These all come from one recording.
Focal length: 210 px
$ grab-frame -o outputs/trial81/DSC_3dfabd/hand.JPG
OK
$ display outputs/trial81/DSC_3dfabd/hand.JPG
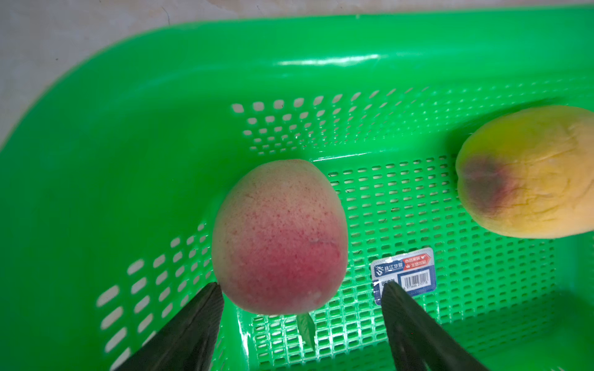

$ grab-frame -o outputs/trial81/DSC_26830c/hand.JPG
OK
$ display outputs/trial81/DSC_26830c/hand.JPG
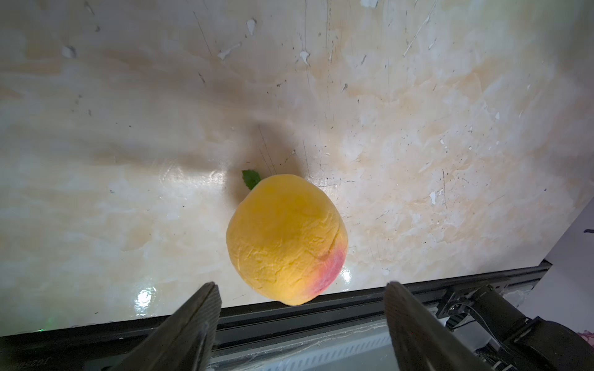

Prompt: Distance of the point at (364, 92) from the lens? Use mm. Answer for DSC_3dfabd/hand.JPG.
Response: 75

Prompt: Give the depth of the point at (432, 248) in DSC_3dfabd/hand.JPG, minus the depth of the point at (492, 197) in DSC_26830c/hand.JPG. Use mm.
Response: -120

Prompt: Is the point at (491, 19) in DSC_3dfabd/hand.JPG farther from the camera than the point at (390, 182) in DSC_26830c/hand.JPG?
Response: no

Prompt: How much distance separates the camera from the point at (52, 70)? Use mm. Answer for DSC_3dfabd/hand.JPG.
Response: 128

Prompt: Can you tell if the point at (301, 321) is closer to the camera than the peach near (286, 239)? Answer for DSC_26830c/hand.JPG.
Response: no

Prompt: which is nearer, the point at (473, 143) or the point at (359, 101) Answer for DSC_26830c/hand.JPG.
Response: point at (359, 101)

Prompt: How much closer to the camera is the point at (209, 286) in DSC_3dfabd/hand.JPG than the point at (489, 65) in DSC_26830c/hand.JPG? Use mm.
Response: 103

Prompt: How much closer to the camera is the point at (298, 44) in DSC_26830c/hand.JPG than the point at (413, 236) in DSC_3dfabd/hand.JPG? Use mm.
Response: 33

